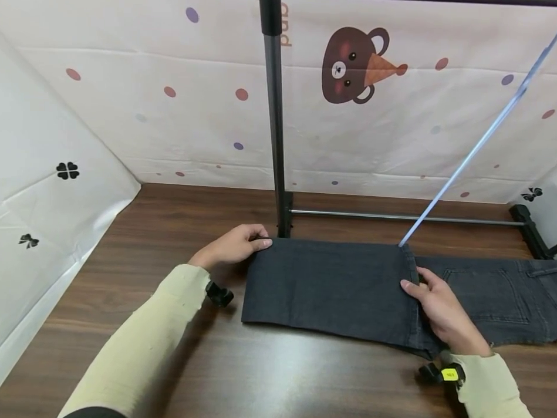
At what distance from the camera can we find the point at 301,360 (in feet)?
1.476

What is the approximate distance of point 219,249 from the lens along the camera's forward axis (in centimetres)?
47.3

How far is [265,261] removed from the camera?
51.8 cm

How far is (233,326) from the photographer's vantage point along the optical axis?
0.497 meters

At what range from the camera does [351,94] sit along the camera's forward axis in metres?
0.425

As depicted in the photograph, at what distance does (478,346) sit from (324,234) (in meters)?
0.343

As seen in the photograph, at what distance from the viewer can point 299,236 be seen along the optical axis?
1.988ft

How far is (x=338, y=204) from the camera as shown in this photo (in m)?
0.663

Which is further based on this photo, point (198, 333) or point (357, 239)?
point (357, 239)

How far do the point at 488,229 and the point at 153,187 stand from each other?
848mm

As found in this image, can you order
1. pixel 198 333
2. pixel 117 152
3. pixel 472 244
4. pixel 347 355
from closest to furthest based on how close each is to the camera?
pixel 347 355, pixel 198 333, pixel 472 244, pixel 117 152

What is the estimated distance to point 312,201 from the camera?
671 millimetres

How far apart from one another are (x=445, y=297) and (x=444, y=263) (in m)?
0.152

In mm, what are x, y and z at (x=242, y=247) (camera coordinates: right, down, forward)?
(-62, 76, 492)

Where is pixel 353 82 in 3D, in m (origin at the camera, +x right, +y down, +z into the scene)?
(0.114, -0.216, 0.405)

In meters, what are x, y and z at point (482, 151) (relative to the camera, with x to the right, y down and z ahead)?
(0.418, -0.130, 0.511)

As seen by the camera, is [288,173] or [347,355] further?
[288,173]

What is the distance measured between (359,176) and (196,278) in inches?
16.43

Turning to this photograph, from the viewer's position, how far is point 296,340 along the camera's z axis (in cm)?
46.1

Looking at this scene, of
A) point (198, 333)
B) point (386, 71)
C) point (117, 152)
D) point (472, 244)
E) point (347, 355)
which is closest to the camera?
point (386, 71)

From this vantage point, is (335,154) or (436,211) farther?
(436,211)

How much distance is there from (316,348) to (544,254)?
0.527m

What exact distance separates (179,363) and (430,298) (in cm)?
43.1
